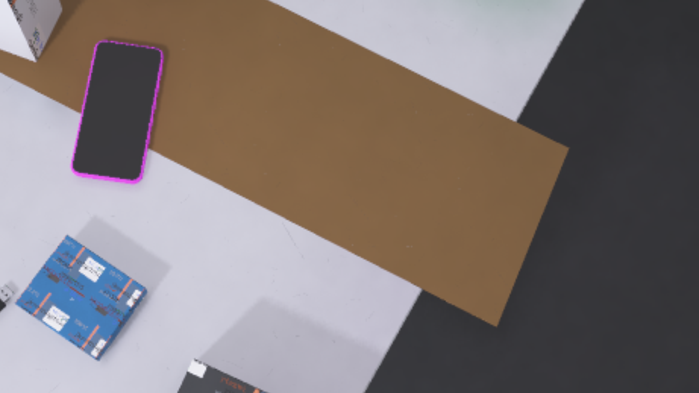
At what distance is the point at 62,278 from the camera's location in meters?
0.665

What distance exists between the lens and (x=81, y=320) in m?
0.659

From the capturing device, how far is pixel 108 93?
2.422ft

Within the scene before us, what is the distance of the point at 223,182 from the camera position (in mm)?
745

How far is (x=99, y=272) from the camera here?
0.673 m

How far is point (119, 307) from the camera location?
66.8cm
